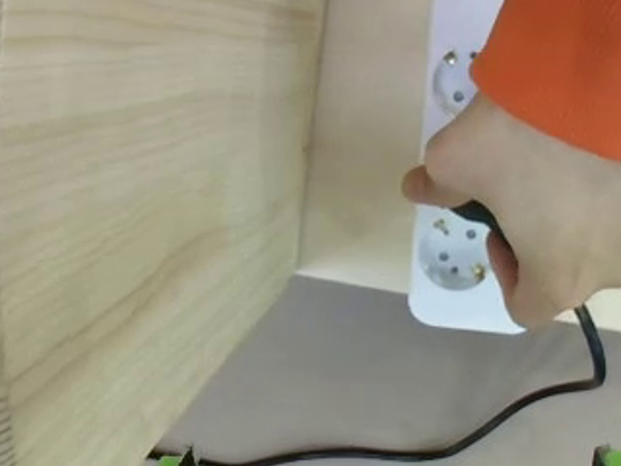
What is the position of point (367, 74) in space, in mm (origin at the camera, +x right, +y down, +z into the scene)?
(30, -86, 375)

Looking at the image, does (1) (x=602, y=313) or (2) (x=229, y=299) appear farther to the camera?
(1) (x=602, y=313)

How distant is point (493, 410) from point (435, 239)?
0.17m

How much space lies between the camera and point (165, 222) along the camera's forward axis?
0.21 metres

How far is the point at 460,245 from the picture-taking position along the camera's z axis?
34.6cm

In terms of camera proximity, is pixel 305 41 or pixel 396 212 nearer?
pixel 305 41

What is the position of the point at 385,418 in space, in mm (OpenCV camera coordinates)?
(51, 130, 480)

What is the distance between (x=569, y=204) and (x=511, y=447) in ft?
0.97

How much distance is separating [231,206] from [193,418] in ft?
0.94

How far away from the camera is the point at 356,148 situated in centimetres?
38.6

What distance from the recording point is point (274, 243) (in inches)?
13.87

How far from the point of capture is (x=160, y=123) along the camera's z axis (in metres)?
0.20

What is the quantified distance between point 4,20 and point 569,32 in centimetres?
15.7

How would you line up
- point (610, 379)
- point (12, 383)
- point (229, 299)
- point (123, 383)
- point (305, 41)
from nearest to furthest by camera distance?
point (12, 383) → point (123, 383) → point (229, 299) → point (305, 41) → point (610, 379)

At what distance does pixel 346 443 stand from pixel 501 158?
0.32 metres

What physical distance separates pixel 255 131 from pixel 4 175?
0.16 meters

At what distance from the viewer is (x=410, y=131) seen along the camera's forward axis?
378mm

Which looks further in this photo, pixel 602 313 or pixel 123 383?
pixel 602 313

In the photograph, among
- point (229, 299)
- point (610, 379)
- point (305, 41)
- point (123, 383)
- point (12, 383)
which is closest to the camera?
point (12, 383)

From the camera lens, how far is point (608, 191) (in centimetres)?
21.9

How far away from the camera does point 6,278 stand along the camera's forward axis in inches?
5.39

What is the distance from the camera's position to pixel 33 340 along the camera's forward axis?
0.15 metres

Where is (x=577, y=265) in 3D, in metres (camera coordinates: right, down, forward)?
(0.091, 0.010, 0.230)
